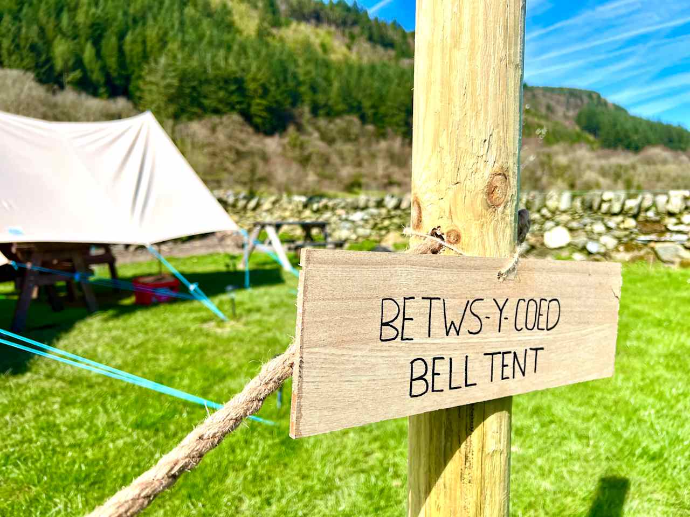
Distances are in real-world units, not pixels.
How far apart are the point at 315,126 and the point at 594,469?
2332 cm

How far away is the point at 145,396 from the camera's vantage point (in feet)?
9.10

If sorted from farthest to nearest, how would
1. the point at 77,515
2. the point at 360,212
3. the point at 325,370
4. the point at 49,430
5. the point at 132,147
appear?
the point at 360,212 > the point at 132,147 > the point at 49,430 > the point at 77,515 > the point at 325,370

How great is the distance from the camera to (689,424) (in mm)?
2266

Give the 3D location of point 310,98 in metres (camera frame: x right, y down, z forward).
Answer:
(-2.04, -9.52, 26.77)

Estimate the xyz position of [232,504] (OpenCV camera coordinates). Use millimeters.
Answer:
(-455, 998, 1819)

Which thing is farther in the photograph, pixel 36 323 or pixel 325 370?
pixel 36 323

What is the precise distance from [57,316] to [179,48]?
2635 cm

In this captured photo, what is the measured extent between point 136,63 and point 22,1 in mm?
7397

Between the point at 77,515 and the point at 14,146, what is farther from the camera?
the point at 14,146

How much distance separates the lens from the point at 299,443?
2.28 meters

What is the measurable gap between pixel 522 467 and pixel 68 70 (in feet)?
93.2

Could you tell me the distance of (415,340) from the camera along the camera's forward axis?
78 cm

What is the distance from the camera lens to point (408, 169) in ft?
62.6

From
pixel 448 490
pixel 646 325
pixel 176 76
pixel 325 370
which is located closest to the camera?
pixel 325 370

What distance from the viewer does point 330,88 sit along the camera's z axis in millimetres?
27969

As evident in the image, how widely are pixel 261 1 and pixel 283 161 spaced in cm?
3942

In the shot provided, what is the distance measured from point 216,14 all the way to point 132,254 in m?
38.8

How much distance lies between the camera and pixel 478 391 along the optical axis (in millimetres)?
869

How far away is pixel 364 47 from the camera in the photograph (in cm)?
4731

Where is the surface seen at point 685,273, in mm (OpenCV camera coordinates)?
(4340, 196, 5730)

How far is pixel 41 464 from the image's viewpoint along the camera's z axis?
81.2 inches
